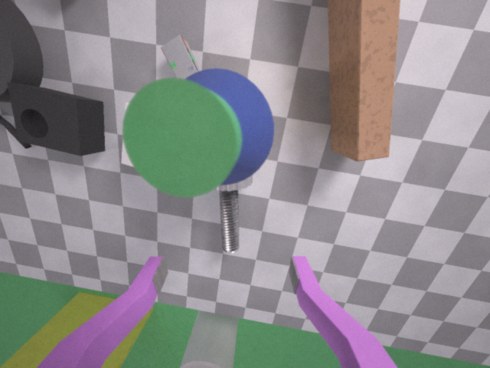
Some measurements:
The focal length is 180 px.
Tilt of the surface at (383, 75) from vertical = 90 deg
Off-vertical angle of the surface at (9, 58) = 88 deg
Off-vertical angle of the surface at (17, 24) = 0 deg
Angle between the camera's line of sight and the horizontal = 70 deg
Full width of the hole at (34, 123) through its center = 26 mm
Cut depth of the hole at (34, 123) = 10 mm
